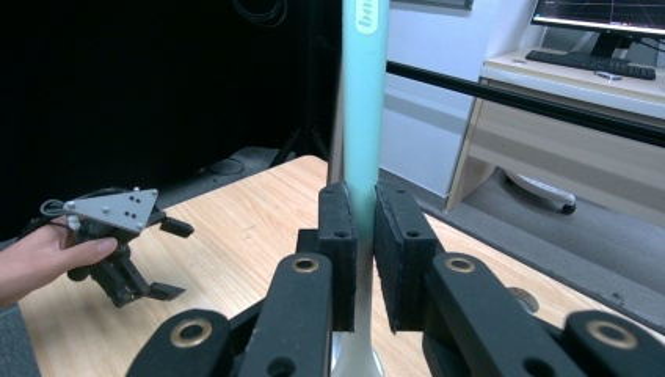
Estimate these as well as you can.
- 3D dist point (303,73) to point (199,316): 1.68 metres
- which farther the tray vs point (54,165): not in the image
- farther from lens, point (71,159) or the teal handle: point (71,159)
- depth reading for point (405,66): 1.30 metres
